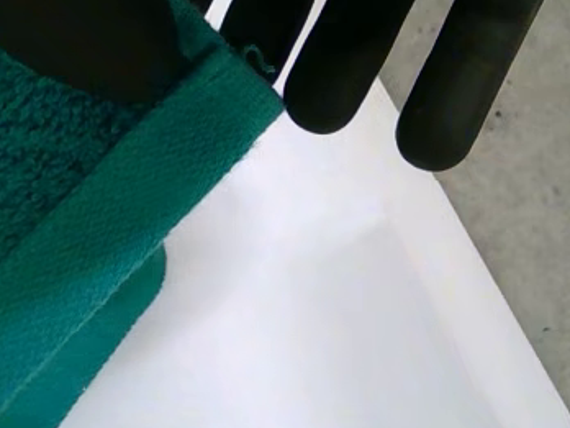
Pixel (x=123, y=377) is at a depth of 209 mm.
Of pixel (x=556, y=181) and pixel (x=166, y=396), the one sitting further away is pixel (x=556, y=181).
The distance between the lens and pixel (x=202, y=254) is 270 mm.
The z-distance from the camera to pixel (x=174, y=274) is 250 mm.
